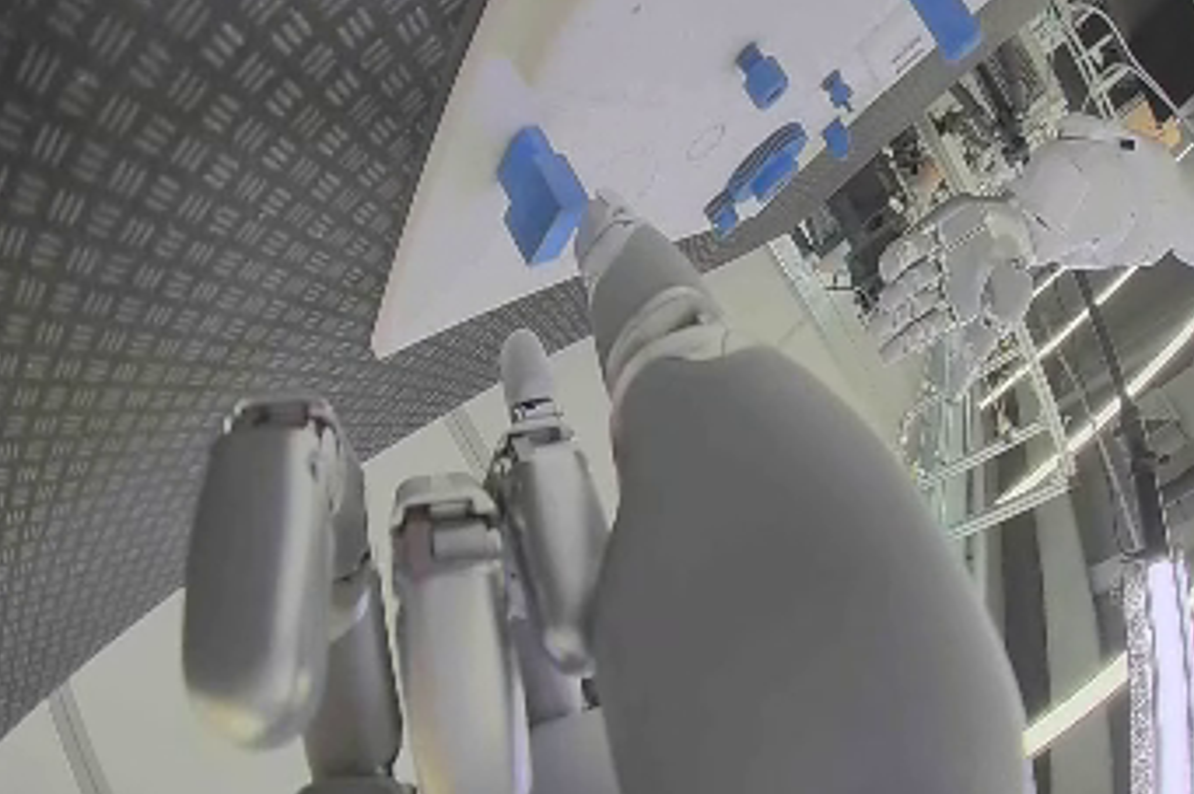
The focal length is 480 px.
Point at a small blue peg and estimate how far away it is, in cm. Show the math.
Location: (540, 197)
Opposite edges: (506, 211), (575, 176)
Size in pixels = sqrt((575 - 506)^2 + (211 - 176)^2) = 77 px
Actual size: about 2.0 cm
Distance from the camera = focal length * actual size / size in pixels = 480 * 2.0 / 77 = 12.5 cm
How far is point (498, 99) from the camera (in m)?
0.101
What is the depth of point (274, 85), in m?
0.062
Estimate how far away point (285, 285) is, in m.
0.105
